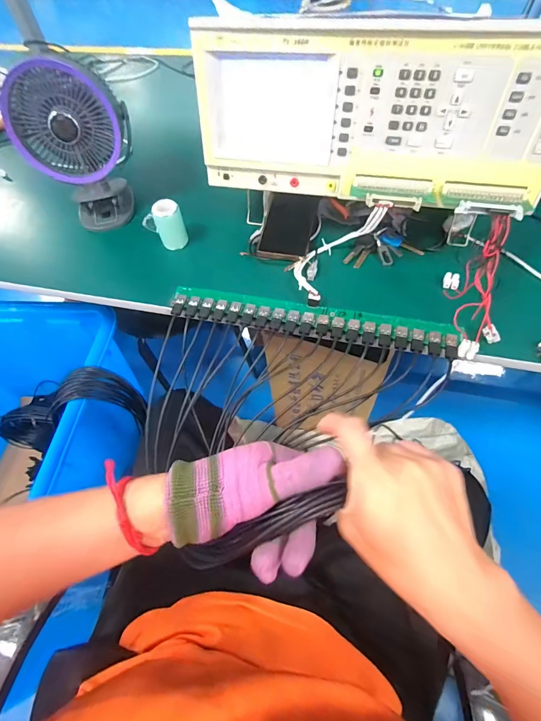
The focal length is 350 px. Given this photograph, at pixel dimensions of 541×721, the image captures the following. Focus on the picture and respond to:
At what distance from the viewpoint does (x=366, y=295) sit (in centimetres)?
48.9

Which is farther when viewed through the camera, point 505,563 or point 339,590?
point 505,563

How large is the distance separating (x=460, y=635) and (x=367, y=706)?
0.387 feet

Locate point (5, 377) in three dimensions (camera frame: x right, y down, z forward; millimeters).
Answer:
(-765, 50, 1009)

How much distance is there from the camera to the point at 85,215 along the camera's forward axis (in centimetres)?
59.0

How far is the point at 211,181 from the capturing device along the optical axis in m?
0.489

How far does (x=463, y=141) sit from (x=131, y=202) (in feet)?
1.668

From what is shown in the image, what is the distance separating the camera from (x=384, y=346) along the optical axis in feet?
1.423

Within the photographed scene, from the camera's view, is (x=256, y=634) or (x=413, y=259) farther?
(x=413, y=259)

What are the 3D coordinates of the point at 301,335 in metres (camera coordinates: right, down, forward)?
(0.040, -0.032, 0.449)

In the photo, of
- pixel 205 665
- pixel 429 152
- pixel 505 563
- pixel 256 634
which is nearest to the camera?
pixel 205 665

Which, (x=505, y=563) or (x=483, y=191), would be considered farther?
(x=505, y=563)

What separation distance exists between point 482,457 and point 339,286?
121.5 cm

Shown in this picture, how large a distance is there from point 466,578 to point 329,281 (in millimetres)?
383

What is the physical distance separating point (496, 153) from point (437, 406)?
1.185 meters

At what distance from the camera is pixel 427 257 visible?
0.519m

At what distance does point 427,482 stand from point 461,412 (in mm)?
1349

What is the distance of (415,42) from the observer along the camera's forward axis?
0.350m

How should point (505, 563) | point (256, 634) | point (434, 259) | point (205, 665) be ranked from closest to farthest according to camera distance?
point (205, 665) < point (256, 634) < point (434, 259) < point (505, 563)

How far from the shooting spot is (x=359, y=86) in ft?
1.255

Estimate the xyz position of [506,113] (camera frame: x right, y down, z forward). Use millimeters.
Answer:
(251, -263, 371)

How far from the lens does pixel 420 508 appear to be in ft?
0.682

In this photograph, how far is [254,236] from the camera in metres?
0.546
